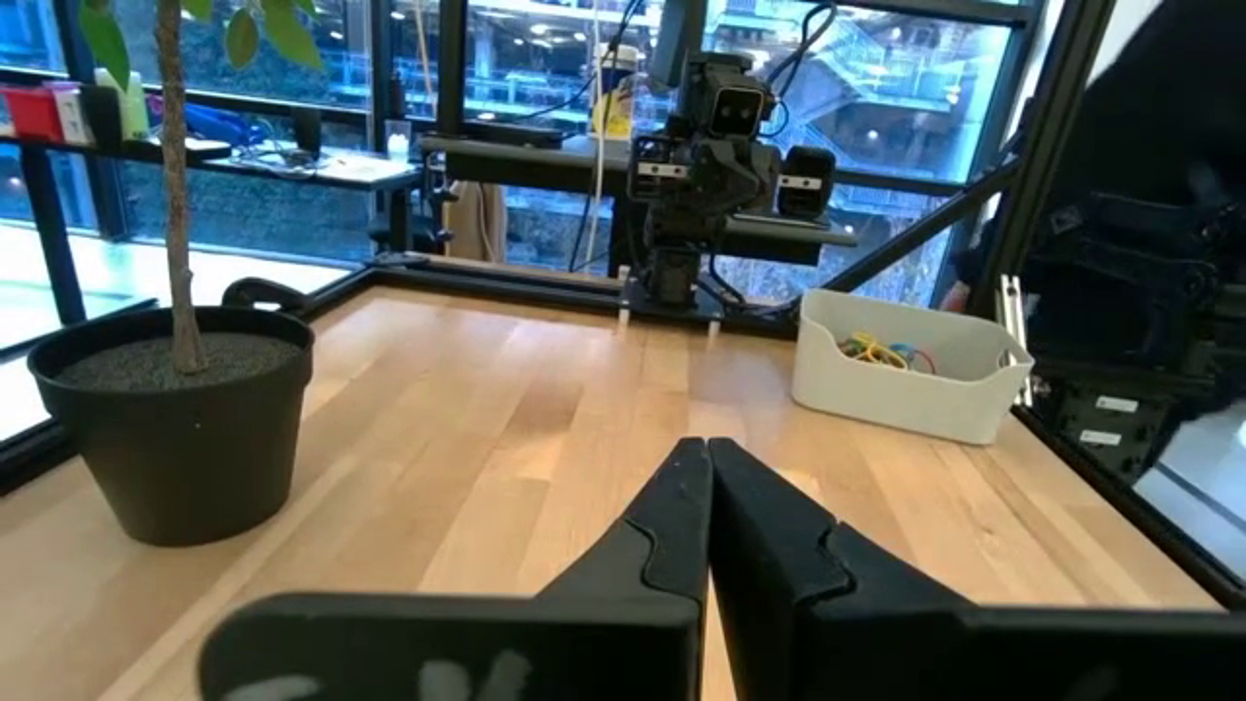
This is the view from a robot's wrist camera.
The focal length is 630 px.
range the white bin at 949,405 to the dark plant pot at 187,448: 53.7 centimetres
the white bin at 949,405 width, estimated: 18.0 centimetres
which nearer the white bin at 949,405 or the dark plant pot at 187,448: the dark plant pot
